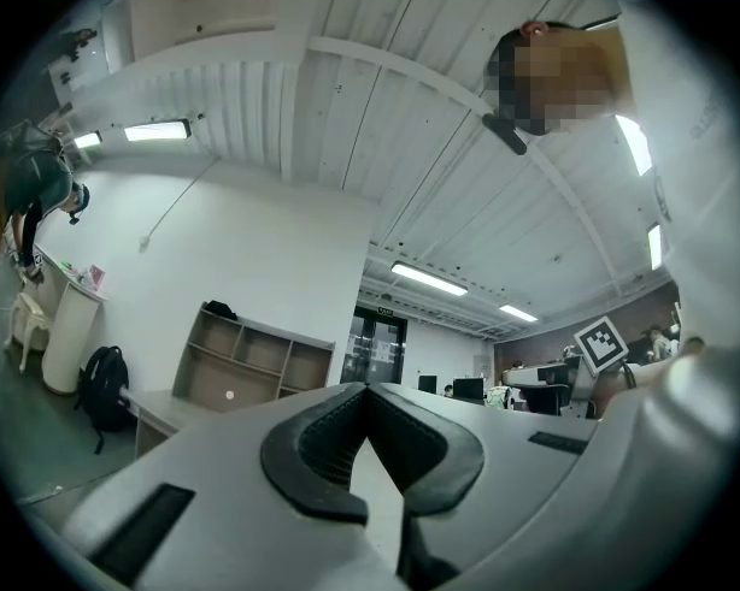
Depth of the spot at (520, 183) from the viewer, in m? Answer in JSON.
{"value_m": 1.251}

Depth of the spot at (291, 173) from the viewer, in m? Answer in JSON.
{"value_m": 1.408}

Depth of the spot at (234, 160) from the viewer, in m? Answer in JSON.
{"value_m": 1.406}

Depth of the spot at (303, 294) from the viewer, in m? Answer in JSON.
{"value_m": 1.223}

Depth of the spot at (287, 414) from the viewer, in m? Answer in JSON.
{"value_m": 0.063}

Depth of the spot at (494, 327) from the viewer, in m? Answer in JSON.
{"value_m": 4.085}

